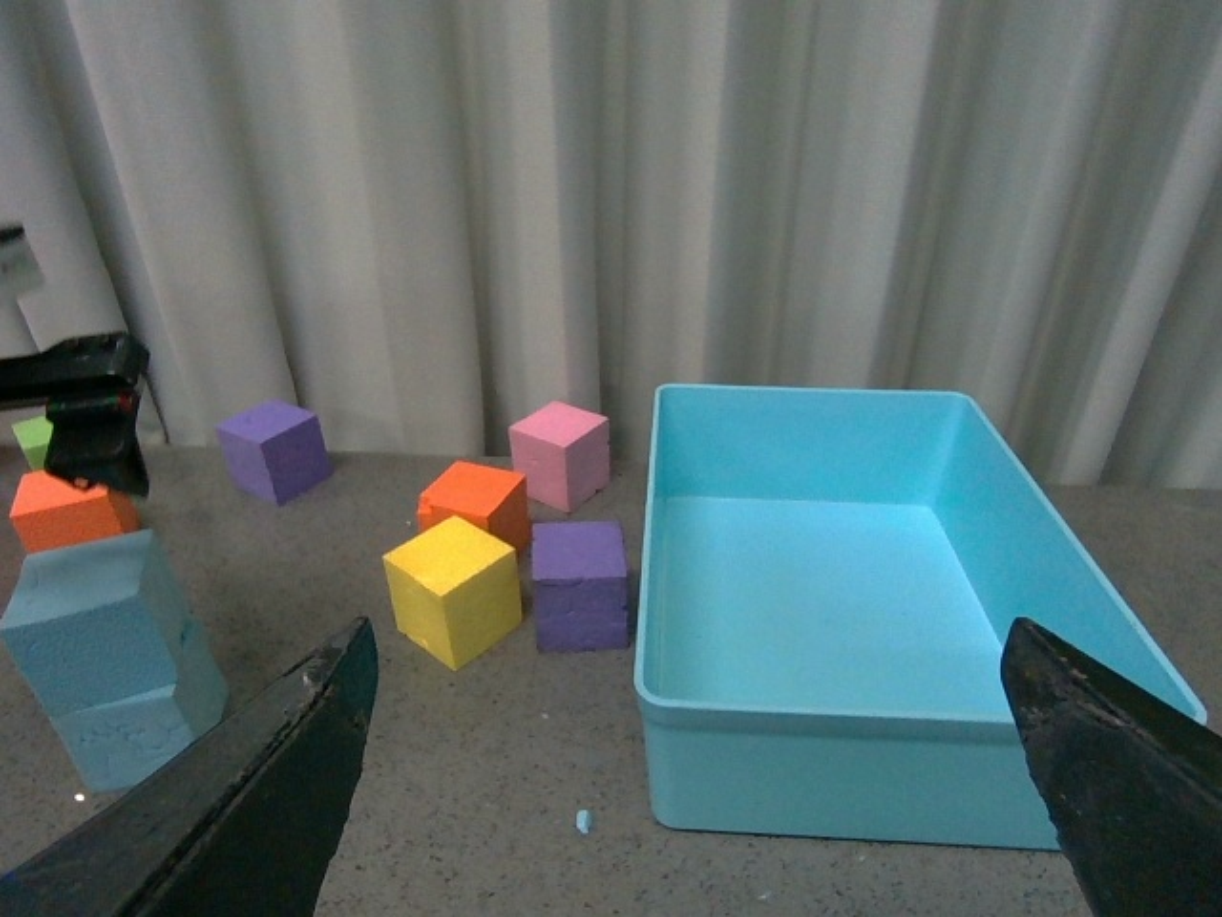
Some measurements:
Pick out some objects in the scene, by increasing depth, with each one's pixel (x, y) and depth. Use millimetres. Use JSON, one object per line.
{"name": "light blue cube", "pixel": [86, 625], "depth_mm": 352}
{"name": "light blue cube", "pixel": [115, 746], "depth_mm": 389}
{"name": "yellow cube", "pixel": [455, 587], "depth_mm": 449}
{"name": "purple cube", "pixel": [579, 572], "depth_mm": 461}
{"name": "orange cube", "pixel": [493, 499], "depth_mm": 532}
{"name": "orange cube", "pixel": [46, 512], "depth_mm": 536}
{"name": "light blue plastic bin", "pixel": [835, 581], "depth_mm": 545}
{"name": "pink cube", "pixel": [562, 449], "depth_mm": 611}
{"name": "gray curtain", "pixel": [411, 224], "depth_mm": 615}
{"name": "purple cube", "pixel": [273, 451], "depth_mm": 632}

